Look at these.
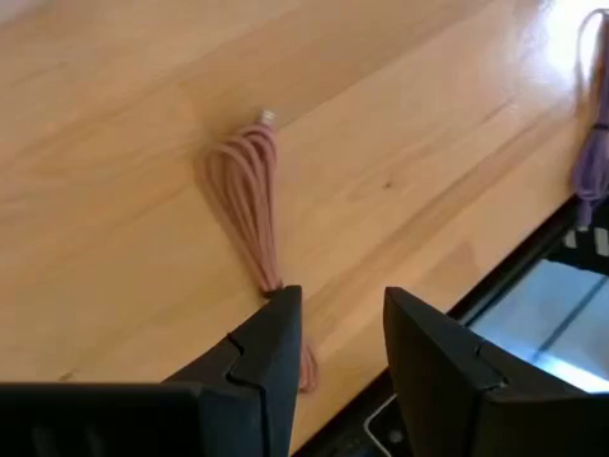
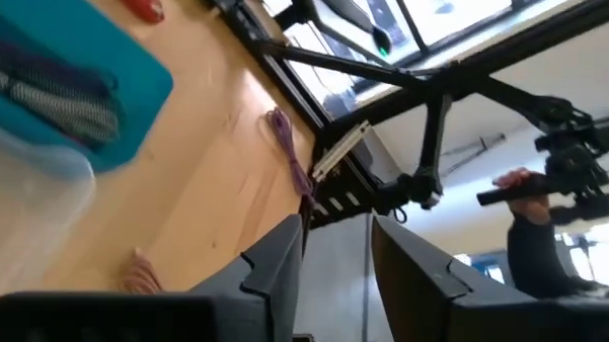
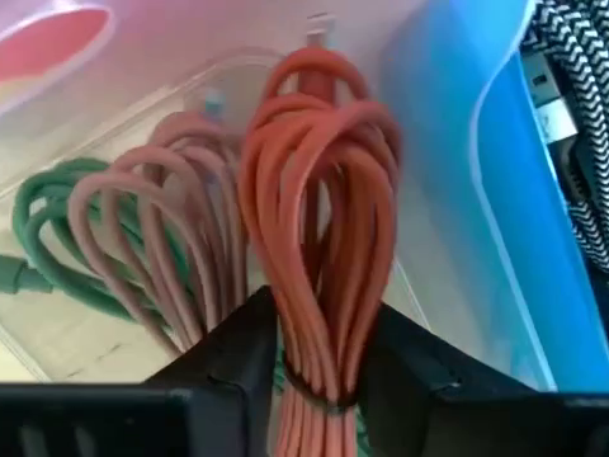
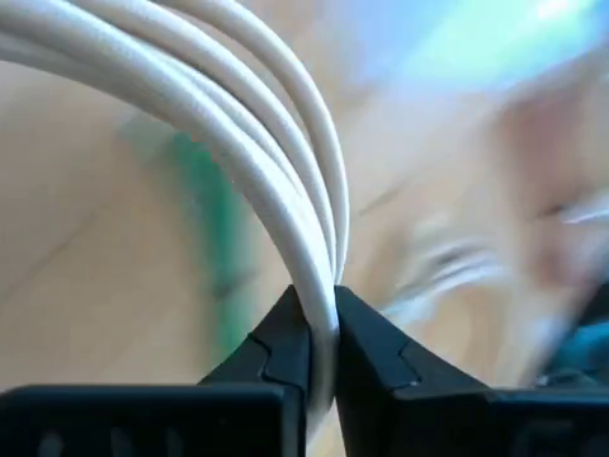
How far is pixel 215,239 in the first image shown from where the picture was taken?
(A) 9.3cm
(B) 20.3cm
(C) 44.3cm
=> B
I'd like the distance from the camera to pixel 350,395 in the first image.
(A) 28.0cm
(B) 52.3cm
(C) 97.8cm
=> A
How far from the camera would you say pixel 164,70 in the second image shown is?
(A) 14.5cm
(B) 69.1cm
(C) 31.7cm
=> C
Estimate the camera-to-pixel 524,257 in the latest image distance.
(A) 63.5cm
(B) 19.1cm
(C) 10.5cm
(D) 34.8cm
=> D
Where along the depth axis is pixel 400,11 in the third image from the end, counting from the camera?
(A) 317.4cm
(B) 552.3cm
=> A
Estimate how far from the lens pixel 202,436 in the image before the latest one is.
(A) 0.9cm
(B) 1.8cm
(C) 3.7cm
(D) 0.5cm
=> C
